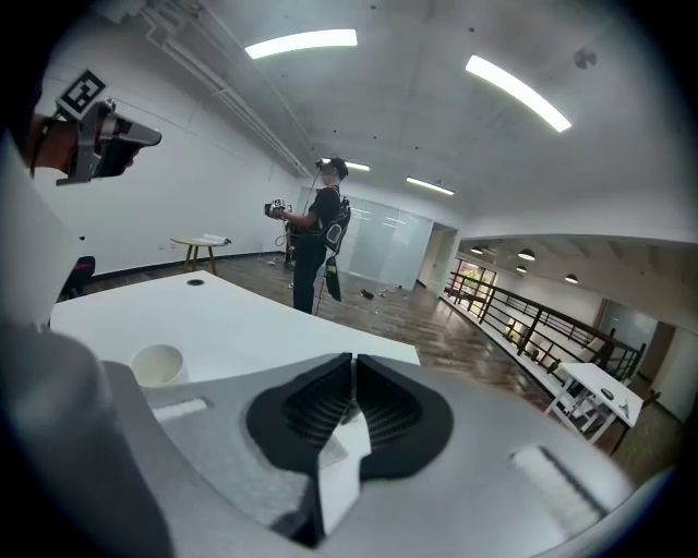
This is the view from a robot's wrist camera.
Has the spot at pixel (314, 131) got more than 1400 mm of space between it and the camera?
Yep
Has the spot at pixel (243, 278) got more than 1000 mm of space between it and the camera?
Yep
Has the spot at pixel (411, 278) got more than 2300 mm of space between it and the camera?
Yep
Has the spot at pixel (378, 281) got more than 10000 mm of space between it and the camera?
Nope
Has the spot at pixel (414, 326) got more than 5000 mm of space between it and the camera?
Nope
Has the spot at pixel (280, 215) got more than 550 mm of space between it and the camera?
Yep
